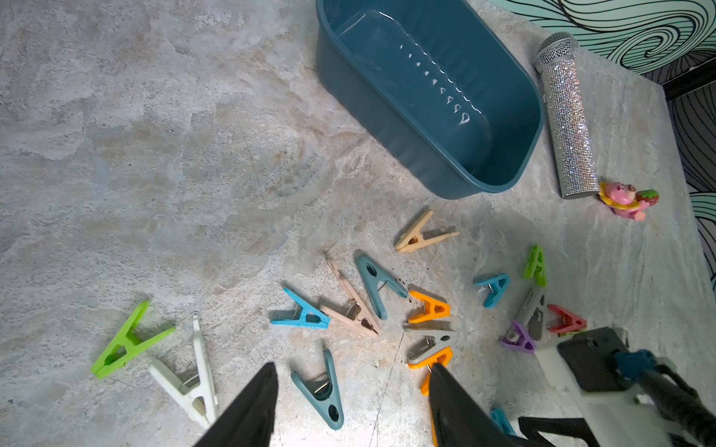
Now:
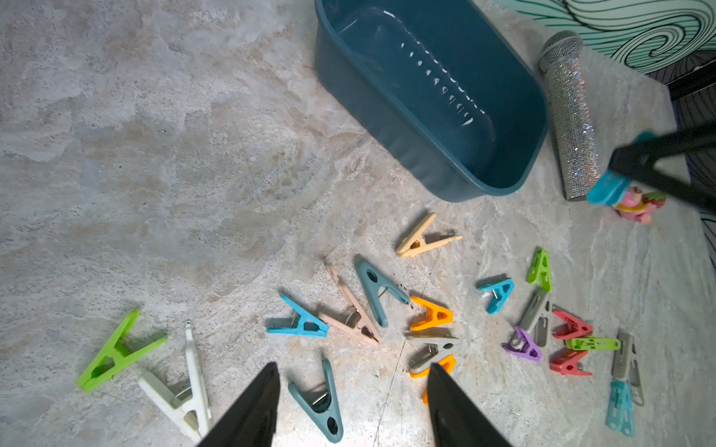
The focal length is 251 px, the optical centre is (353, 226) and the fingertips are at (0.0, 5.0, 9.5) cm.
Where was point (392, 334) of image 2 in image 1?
[391, 326]
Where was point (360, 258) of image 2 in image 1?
[360, 253]
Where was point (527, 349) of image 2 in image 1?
[523, 342]
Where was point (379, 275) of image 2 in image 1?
[378, 269]
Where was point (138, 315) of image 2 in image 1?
[148, 306]
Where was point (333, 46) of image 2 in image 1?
[333, 48]
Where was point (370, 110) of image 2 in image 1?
[370, 110]
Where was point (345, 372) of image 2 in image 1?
[345, 362]
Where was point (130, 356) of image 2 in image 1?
[141, 345]
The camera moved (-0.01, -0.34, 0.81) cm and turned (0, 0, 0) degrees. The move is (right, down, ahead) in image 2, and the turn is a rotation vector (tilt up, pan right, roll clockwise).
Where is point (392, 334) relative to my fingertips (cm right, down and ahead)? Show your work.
Match in image 1: (391, 326)
Lens distortion: small
Without the rotation = (391, 326) rotated by (0, 0, 0) degrees = (391, 326)
Shift in y = 326 - 334 = -8 px, too small to triangulate
Estimated depth ≈ 23.3 cm
Right of the camera ≈ 3.7 cm
Down from the camera ≈ 9.4 cm
Offset = (right, down, depth) - fingertips = (3.7, 9.4, 23.3) - (0.0, 5.0, 9.5) = (3.7, 4.4, 13.8) cm
Is that point where the fingertips would close? no
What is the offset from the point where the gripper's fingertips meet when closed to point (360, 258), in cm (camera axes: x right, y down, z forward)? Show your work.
Match in image 1: (360, 253)
Lens distortion: small
Without the rotation = (360, 253) rotated by (0, 0, 0) degrees = (360, 253)
Shift in y = 253 - 258 = -5 px, too small to triangulate
Estimated depth ≈ 23.7 cm
Right of the camera ≈ 0.7 cm
Down from the camera ≈ 2.8 cm
Offset = (right, down, depth) - fingertips = (0.7, 2.8, 23.7) - (0.0, 5.0, 9.5) = (0.7, -2.2, 14.2) cm
Is that point where the fingertips would close? no
